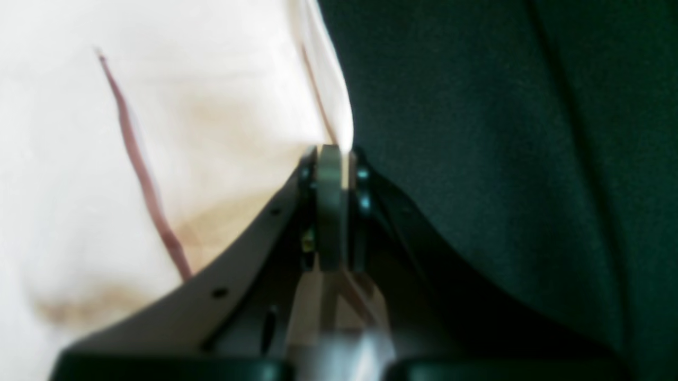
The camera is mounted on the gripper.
**Question:** Where along the depth axis is pixel (535,127), counting from the camera? No need to be exact.
**Answer:** 121mm

**Question:** distance from camera to pixel (444,72)? No need to be exact.
**Answer:** 115mm

**Question:** Checking: how far is pixel (515,129) from my camera right now? No need to be exact.
**Answer:** 120mm

**Question:** Tell me if pixel (359,71) is nearer to the camera than 200mm. Reply YES or NO.
**Answer:** YES

**Question:** Work out how far pixel (118,78) is from the camera's viewpoint. No need to be exact.
**Answer:** 110mm

**Question:** From where this photo was taken, how far away is pixel (218,232)? No need to be exact.
**Answer:** 112mm

**Question:** Would you say pixel (362,88) lies more than 70mm from where the camera is? Reply YES or NO.
**Answer:** YES

